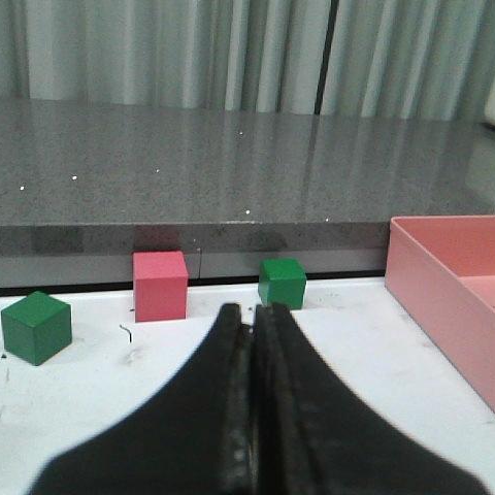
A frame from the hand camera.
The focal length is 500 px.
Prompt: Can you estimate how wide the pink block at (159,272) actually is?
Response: Side to side, the width of the pink block at (159,272) is about 5.9 centimeters.

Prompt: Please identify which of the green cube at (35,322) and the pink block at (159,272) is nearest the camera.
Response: Between the pink block at (159,272) and the green cube at (35,322), the nearer to the camera turns out to be the green cube.

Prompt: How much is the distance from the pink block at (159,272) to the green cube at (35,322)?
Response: The pink block at (159,272) and the green cube at (35,322) sit about 13.9 centimeters from each other.

